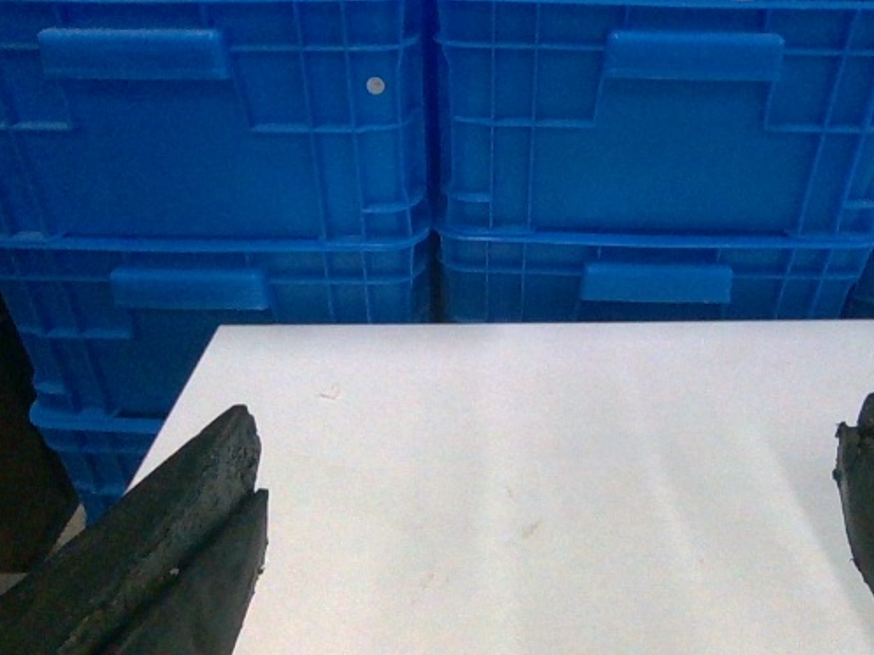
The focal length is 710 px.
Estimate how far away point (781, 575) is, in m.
0.323
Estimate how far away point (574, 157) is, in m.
0.471
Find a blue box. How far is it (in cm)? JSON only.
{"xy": [501, 278], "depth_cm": 51.7}
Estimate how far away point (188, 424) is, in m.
0.411
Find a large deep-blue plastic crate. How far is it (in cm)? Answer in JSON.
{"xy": [722, 97], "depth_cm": 44.9}
